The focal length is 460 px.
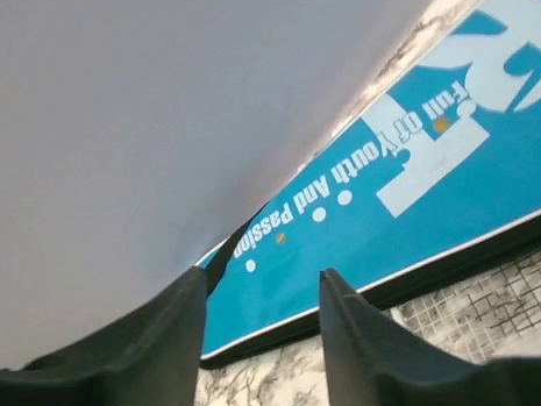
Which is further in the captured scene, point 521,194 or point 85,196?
point 85,196

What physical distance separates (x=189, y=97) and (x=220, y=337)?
0.642ft

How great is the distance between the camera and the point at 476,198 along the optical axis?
0.934 feet

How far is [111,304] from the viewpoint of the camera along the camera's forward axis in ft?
1.372

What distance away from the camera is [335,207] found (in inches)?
13.83

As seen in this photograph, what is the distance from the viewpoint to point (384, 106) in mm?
359

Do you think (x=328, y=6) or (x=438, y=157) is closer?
(x=438, y=157)

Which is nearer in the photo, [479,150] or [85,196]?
[479,150]

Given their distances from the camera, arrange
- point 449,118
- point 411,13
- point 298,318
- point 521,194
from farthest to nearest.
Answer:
point 411,13 → point 298,318 → point 449,118 → point 521,194

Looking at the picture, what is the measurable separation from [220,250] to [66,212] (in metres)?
0.132

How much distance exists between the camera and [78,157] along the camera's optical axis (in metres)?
0.330

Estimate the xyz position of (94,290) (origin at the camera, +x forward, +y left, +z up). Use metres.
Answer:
(0.401, 0.154, -0.077)

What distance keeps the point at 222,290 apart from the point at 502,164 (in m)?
0.243

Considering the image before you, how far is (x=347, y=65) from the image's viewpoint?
1.325 ft

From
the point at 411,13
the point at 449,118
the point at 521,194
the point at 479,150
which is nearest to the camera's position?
the point at 521,194

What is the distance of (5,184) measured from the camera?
0.314 metres

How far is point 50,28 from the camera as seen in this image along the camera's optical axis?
279 mm

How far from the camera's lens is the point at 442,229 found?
11.48 inches

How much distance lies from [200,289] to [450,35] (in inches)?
11.96

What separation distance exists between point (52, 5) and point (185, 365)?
0.806 feet

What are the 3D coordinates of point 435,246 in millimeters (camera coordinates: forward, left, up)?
(290, -107, -28)

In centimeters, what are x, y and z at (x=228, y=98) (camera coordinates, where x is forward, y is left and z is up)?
(36.5, 3.3, 8.3)

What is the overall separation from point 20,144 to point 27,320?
0.533 feet
